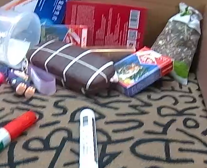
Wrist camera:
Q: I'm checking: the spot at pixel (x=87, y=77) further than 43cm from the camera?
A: No
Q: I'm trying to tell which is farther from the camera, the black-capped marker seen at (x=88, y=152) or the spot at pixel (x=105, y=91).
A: The spot at pixel (x=105, y=91) is further.
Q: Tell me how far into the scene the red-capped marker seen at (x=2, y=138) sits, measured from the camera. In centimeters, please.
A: The camera is 20.2cm from the red-capped marker seen at (x=2, y=138).
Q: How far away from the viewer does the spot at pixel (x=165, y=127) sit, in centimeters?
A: Roughly 25.6cm.
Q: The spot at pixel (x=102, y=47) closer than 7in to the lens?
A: No
